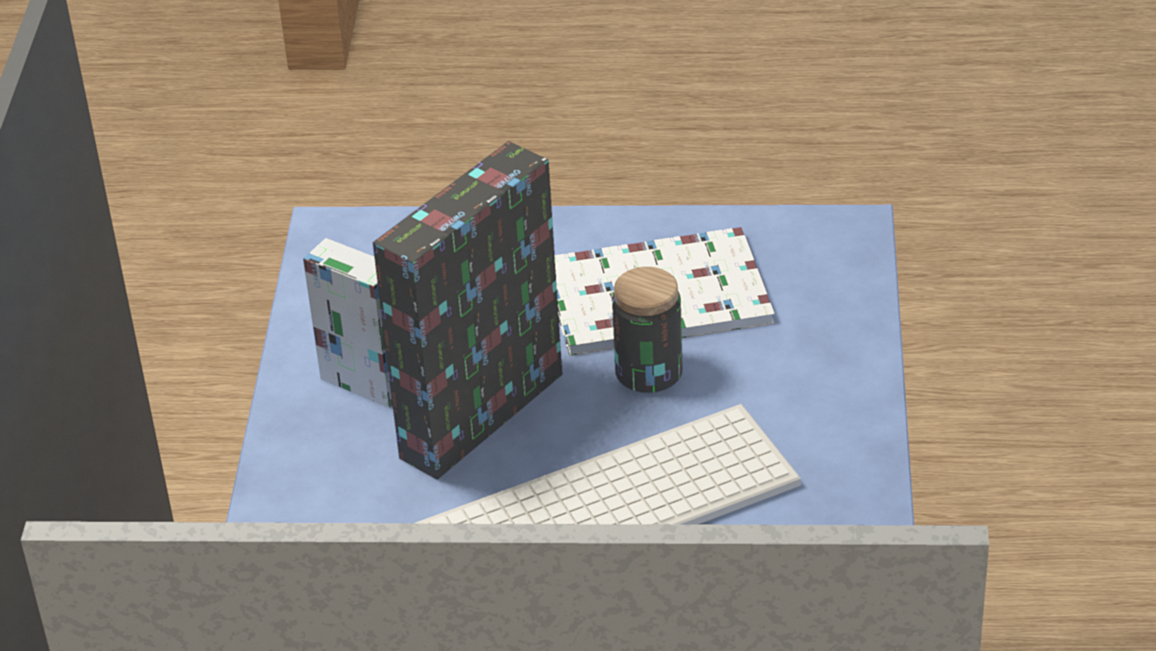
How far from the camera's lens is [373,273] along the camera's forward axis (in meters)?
2.713

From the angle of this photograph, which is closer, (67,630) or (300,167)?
(67,630)

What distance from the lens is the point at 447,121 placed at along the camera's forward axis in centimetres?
469.5

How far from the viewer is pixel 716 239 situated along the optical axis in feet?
9.778

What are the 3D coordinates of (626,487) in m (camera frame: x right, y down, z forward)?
(0.050, 0.168, 2.676)

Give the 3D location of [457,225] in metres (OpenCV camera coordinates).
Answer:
(-0.119, -0.099, 2.567)

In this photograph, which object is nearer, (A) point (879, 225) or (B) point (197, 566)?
(B) point (197, 566)

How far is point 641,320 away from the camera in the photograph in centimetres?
273.6

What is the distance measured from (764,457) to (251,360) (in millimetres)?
1685

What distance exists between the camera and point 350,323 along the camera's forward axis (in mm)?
2757

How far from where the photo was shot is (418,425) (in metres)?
2.684

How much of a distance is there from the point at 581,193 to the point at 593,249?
5.073ft

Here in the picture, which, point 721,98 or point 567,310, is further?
point 721,98

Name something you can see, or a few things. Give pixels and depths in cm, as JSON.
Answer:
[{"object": "jar", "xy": [647, 330], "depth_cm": 274.3}, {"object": "book", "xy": [699, 272], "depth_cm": 293.7}]

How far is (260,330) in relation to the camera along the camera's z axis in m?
4.276

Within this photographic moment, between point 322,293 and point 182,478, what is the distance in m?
1.334

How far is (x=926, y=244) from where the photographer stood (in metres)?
4.367

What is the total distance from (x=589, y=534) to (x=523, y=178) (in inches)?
29.22
